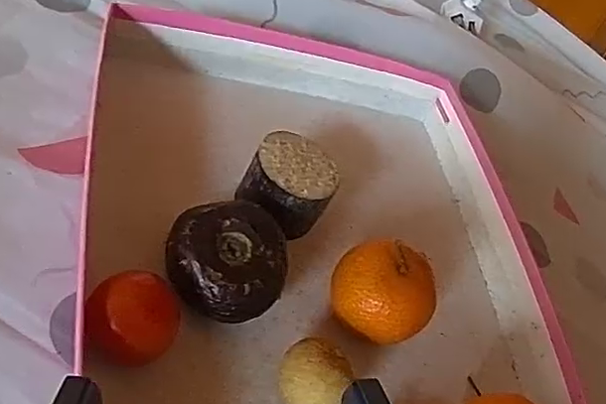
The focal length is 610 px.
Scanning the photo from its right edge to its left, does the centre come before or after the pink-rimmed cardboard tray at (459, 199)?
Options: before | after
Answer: after
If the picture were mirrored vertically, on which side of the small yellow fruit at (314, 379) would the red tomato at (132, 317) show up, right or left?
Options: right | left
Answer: left
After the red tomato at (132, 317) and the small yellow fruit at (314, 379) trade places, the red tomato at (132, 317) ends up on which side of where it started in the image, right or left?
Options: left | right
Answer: right
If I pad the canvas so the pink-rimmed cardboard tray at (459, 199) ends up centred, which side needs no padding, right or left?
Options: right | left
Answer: left
